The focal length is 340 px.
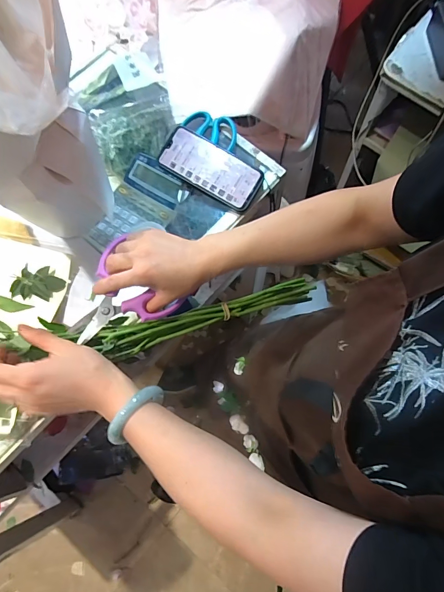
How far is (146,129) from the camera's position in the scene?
0.69m

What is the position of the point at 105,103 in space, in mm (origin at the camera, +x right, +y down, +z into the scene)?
(-195, -321, 642)

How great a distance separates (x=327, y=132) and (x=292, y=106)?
3.617 ft

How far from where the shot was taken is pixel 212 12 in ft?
2.42

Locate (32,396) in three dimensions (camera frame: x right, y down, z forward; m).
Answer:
(-0.178, 0.098, 0.328)

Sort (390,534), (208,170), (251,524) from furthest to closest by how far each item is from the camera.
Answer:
(208,170), (251,524), (390,534)

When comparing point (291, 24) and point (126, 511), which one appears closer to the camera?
point (291, 24)

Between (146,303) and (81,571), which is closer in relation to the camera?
(146,303)

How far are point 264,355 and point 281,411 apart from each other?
0.409 feet

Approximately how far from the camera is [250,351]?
2.092 feet

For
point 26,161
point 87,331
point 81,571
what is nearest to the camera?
point 26,161

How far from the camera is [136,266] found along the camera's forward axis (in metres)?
0.40

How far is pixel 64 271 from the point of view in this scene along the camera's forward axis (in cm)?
53.3

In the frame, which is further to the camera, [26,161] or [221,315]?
[221,315]

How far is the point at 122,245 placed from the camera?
432 mm

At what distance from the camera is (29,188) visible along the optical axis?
0.42 meters

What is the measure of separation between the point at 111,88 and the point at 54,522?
3.748 ft

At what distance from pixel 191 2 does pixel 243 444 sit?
2.916 ft

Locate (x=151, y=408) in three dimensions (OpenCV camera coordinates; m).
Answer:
(-0.071, 0.118, 0.346)

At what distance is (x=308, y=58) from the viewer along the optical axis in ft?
2.45

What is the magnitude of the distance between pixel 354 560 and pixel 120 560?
3.936 feet

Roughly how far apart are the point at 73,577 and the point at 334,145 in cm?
203.1

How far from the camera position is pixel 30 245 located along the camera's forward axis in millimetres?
538
